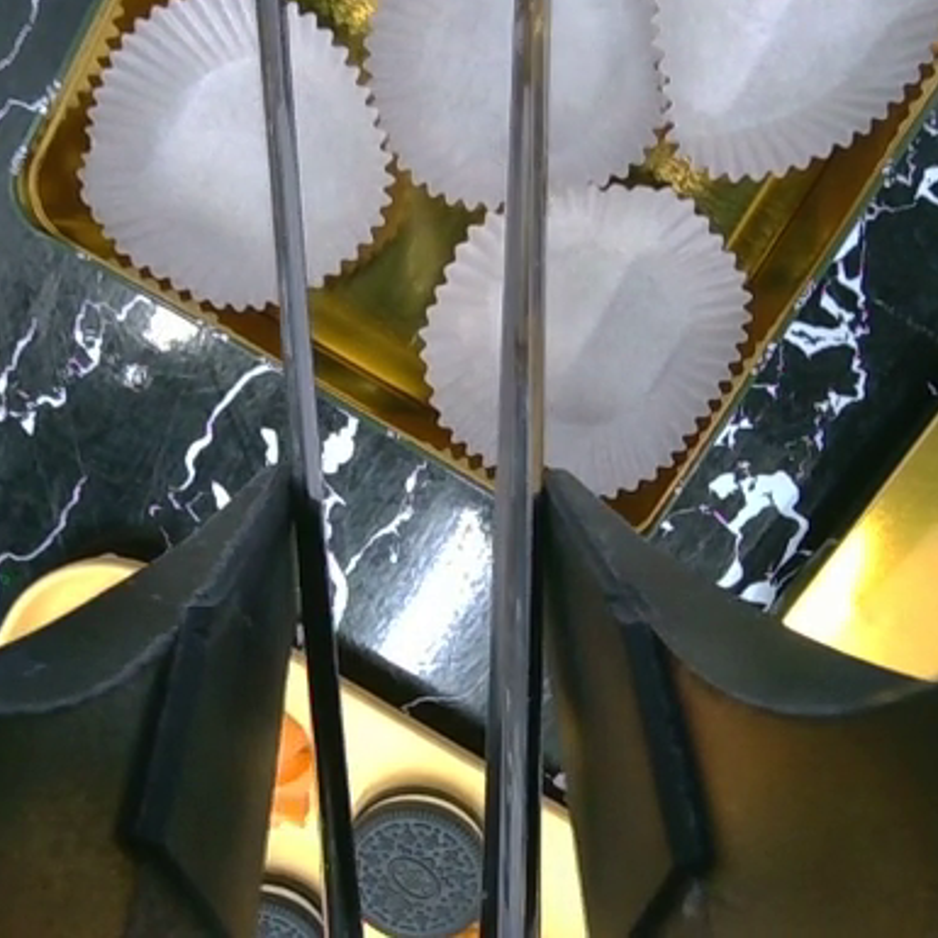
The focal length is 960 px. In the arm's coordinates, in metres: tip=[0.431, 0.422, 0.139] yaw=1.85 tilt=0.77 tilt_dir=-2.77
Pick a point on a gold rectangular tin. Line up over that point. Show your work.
Gold rectangular tin: pixel (57, 213)
Spot straight below the gripper: (450, 405)
Offset right in the picture ≈ -0.093 m
Offset up in the picture ≈ 0.046 m
Picture right, in the arm's axes = (cos(yaw), sin(yaw)) = (cos(1.85), sin(1.85)) = (-0.276, 0.961)
Picture up, in the arm's axes = (-sin(yaw), cos(yaw)) = (-0.961, -0.276)
Move = offset right · picture right + offset up · picture up = -0.093 · (-0.276, 0.961) + 0.046 · (-0.961, -0.276) = (-0.019, -0.102) m
Goal = tip + move = (0.431, 0.422) + (-0.019, -0.102) = (0.412, 0.320) m
Length of the move = √((-0.019)² + (-0.102)²) = 0.104 m
Lined up before the move (within 0.02 m)? 0.104 ≥ 0.02, so no
